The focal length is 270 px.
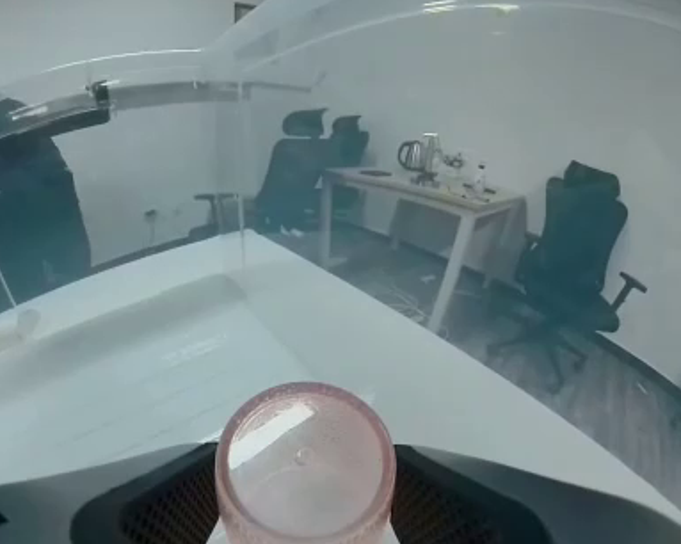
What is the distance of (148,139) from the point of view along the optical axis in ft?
0.86

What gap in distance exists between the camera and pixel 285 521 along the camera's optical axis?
5.7 centimetres

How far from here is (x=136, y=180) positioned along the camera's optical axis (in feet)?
0.94

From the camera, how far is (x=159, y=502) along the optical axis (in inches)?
1.81

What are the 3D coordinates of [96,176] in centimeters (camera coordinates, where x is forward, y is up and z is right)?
(25.5, 13.1, -29.9)

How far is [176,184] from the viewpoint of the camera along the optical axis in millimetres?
320

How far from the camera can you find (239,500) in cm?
5.8

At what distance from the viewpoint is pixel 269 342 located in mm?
285

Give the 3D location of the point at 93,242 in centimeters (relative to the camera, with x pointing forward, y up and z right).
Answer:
(29.9, 5.4, -35.5)

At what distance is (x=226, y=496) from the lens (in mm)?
58
